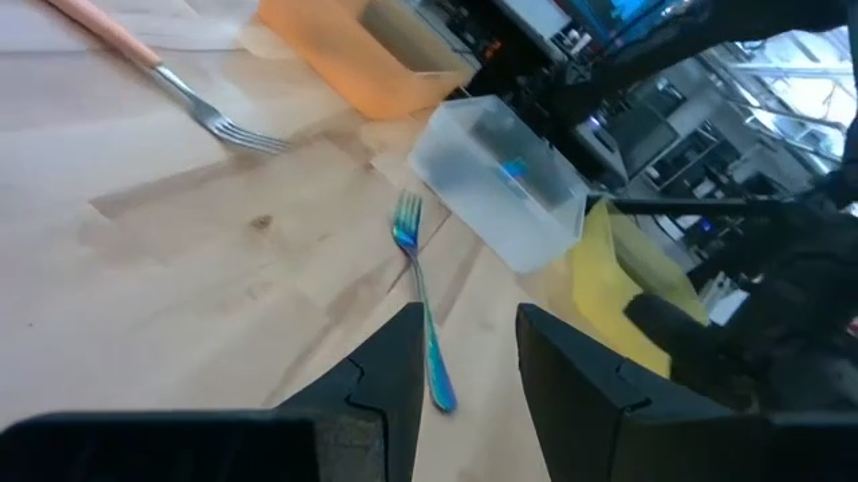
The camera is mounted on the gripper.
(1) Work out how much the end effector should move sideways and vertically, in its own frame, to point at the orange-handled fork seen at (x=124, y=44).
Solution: 7.9 in to the left / 3.2 in up.
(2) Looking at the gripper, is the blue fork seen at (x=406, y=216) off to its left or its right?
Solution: Left.
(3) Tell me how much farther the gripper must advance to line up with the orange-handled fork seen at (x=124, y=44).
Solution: 7.6 in.
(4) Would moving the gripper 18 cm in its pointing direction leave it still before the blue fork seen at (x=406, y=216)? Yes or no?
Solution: Yes.
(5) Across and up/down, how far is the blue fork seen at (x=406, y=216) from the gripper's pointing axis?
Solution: 1.3 in to the left / 1.8 in down.
